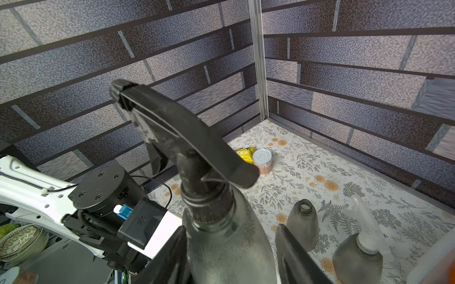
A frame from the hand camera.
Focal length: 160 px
Best lateral move for the gripper to line up with the translucent white nozzle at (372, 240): right.
As viewed by the camera, the gripper fingers sit, relative to the bottle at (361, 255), on the left.
